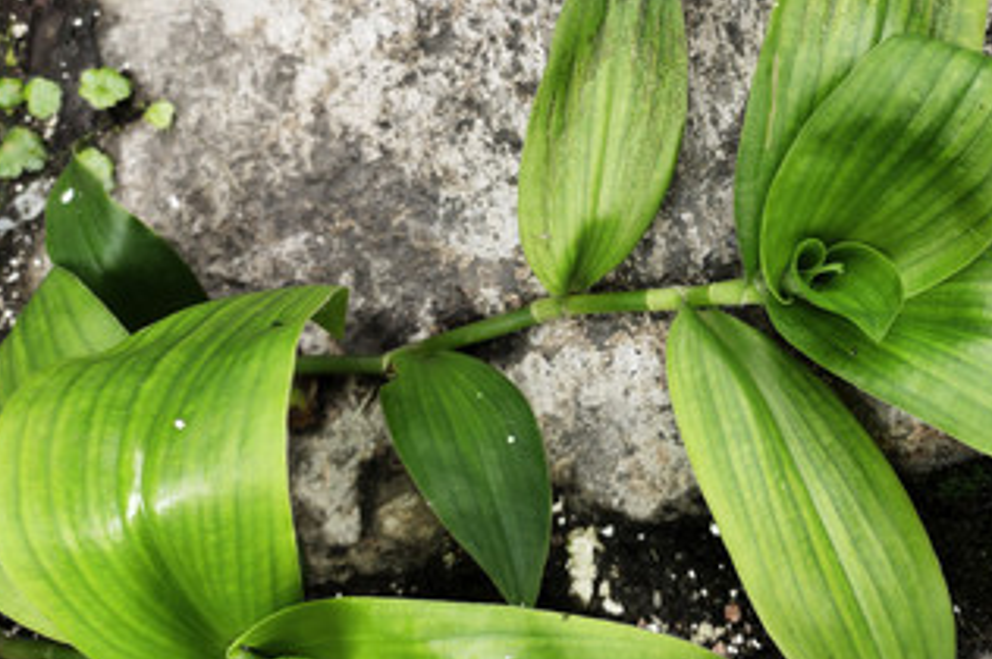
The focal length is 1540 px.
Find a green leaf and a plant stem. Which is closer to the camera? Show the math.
Green leaf: pixel (817, 538), depth ≈ 38.4 cm
Plant stem: pixel (538, 318), depth ≈ 42.5 cm
Depths: 38.4 < 42.5
Closer: green leaf
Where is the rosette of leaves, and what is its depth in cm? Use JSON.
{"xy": [896, 293], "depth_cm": 37.1}
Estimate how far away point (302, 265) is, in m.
0.467
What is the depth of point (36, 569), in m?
0.339
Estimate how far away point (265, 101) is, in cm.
47.5
